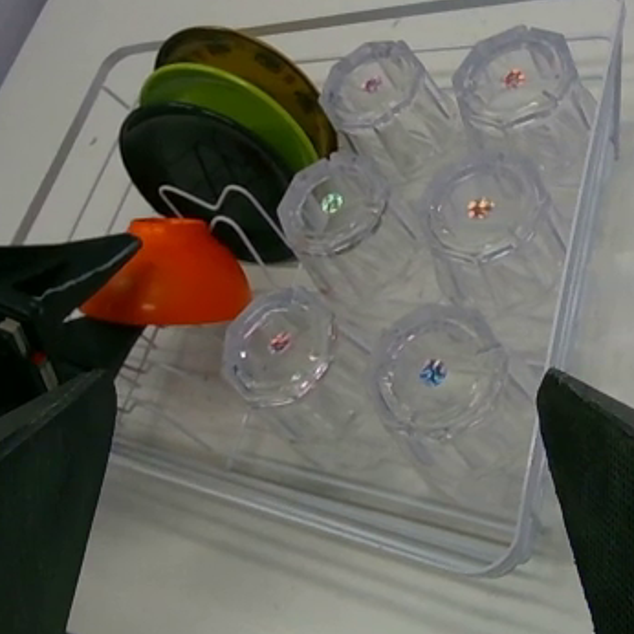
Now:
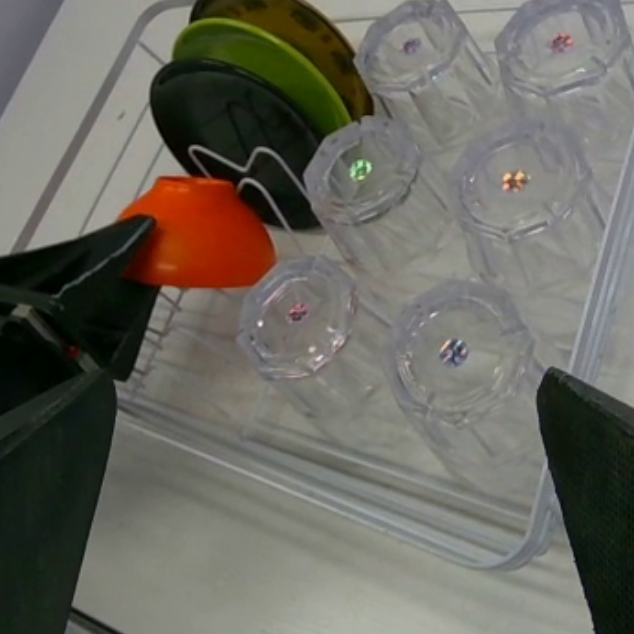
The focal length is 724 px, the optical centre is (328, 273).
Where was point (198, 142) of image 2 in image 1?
[168, 182]
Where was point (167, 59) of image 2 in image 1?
[134, 105]
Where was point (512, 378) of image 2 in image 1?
[489, 393]
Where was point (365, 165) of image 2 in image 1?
[336, 199]
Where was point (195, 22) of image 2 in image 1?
[160, 68]
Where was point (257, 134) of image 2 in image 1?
[223, 172]
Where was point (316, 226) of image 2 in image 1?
[289, 259]
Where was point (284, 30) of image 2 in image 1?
[249, 72]
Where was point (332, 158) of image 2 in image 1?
[303, 193]
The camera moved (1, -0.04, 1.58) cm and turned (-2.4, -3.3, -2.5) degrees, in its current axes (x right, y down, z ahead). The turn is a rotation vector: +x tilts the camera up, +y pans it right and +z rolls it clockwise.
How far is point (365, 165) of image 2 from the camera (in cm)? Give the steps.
In image 1: (336, 199)
Lens distortion: small
With the camera's turn undone = (336, 199) rotated by (2.4, 3.3, 2.5) degrees = (382, 169)
Shift in x = 382 - 365 = 17 px
Pixels from centre = 382 - 328 = 54 px
Depth = (focal length * move right - pixels from centre * move ahead) / shift = (724 * 1 - 54 * 1.58) / 17 = (724 - 85.32) / 17 = 638.68 / 17 = 37.6 cm
